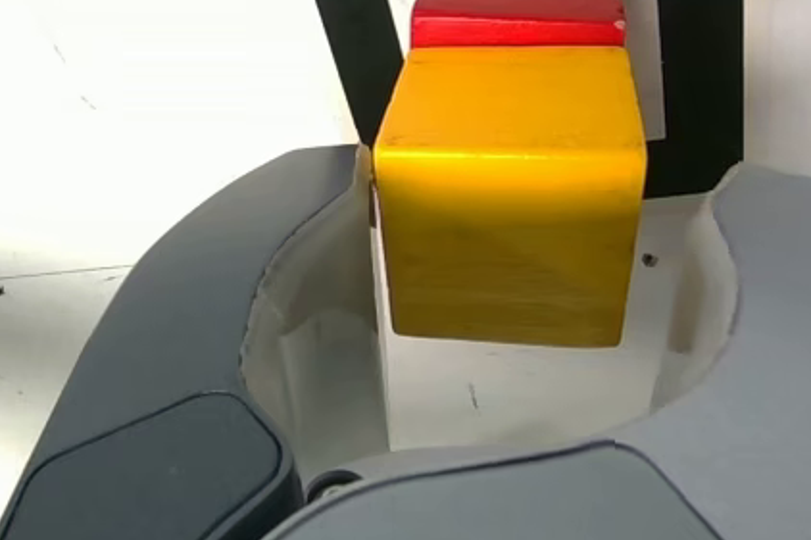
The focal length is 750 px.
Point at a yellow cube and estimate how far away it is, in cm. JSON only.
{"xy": [512, 148], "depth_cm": 11.2}
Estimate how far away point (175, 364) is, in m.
0.080
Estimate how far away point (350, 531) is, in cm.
5.8
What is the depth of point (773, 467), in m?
0.059
